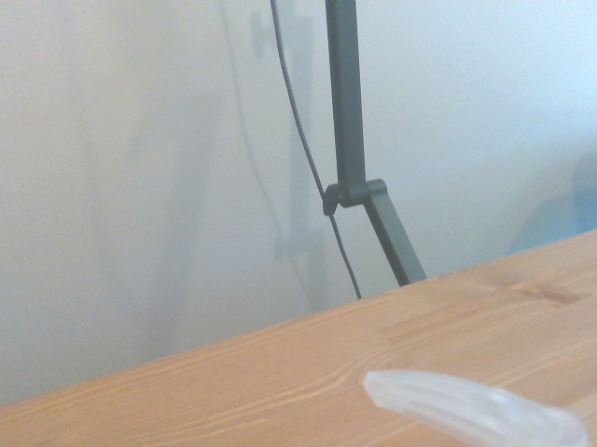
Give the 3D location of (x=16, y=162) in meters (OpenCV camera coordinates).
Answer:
(-0.304, -0.074, 0.621)

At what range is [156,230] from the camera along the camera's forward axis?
2.364ft

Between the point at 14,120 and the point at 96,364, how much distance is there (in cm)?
33.3

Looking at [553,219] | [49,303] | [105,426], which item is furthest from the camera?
[553,219]

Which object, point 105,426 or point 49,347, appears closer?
point 105,426

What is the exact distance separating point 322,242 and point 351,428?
1.623 ft

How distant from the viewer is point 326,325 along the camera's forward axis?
17.91 inches

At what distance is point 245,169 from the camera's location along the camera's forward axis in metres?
0.742

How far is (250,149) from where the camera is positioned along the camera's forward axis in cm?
73.5

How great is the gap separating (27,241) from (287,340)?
38.0 centimetres

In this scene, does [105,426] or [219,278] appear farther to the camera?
[219,278]

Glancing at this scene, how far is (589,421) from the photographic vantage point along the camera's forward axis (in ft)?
1.228

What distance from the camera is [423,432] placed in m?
0.359

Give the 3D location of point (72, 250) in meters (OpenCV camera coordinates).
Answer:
(-0.268, 0.024, 0.682)

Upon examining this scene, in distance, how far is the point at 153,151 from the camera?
680mm

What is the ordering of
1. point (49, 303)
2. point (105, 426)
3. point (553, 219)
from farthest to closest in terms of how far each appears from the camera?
point (553, 219) > point (49, 303) > point (105, 426)

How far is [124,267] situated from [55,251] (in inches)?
3.33

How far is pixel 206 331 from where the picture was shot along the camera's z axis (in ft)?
2.659

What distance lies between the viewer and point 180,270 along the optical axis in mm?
757

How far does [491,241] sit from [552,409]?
25.56 inches

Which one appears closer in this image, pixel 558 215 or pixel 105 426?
pixel 105 426

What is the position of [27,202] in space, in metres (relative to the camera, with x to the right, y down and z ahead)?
(-0.301, -0.031, 0.640)

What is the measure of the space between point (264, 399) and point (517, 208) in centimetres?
75.5
